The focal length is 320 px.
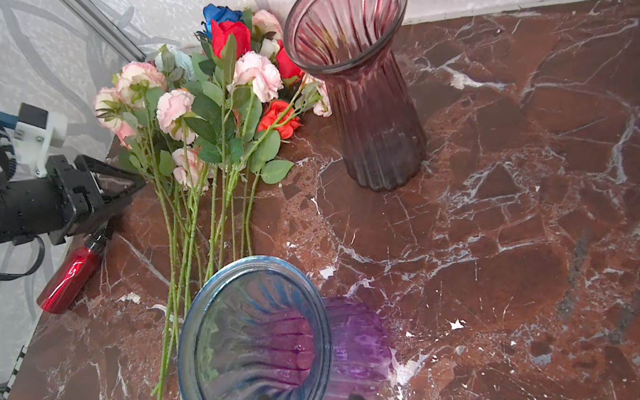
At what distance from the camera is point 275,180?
48.6cm

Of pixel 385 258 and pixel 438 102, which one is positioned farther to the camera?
pixel 438 102

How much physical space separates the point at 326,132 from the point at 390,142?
168 millimetres

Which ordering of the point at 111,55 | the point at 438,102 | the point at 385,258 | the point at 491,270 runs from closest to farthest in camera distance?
the point at 491,270
the point at 385,258
the point at 438,102
the point at 111,55

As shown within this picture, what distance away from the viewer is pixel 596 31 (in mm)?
409

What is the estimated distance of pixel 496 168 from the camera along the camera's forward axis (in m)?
0.39

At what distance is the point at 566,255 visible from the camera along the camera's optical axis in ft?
1.09

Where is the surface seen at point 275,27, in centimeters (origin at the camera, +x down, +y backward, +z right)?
(-27.5, -57.2, -7.9)

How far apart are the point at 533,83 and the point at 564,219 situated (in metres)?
0.17

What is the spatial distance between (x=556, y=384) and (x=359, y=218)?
0.825 feet

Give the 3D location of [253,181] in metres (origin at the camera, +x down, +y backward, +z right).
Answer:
(-0.025, -0.507, -0.107)

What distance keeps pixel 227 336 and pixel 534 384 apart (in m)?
0.29

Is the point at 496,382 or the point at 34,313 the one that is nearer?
the point at 496,382

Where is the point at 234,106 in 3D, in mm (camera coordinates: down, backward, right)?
(-127, -479, -128)

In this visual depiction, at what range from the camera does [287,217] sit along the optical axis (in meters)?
0.46

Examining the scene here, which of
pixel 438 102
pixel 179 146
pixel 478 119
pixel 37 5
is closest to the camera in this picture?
pixel 478 119

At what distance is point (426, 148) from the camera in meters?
0.43

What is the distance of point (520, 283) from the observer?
1.101 feet

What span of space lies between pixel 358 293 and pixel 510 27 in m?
0.38

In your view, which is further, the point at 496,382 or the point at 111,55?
the point at 111,55

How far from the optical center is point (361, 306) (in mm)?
362

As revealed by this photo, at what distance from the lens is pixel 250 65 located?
456 millimetres

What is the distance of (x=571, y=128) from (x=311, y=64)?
1.030 ft
